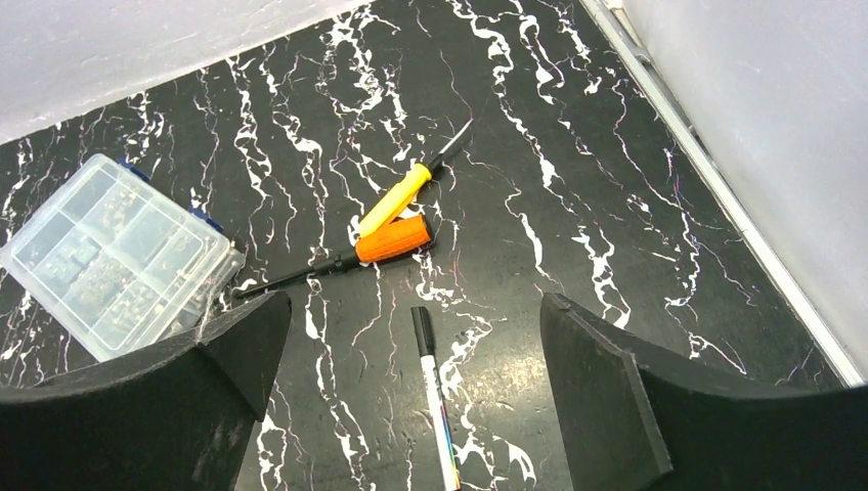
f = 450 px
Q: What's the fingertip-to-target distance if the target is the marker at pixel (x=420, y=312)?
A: about 20.6 centimeters
